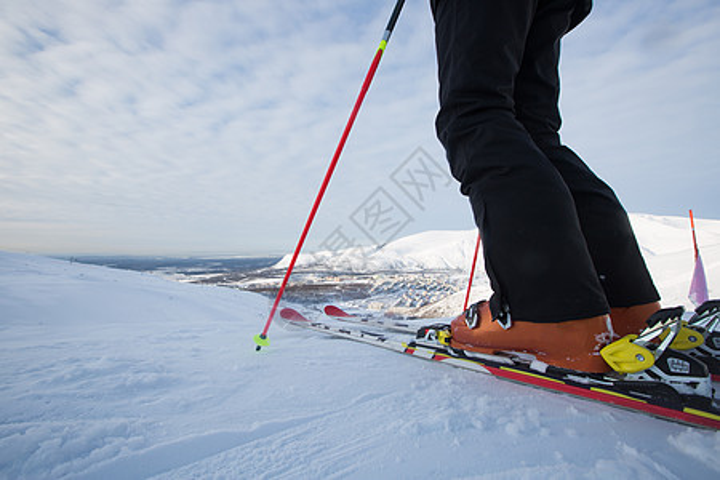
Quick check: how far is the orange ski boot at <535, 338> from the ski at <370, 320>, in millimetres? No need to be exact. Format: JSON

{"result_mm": 786}

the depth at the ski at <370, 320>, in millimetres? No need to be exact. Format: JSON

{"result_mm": 1380}

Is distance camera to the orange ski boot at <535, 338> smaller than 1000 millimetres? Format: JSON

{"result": true}

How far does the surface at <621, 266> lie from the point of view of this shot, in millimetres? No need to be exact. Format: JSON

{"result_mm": 726}

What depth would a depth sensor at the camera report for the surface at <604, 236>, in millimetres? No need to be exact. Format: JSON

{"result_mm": 743}

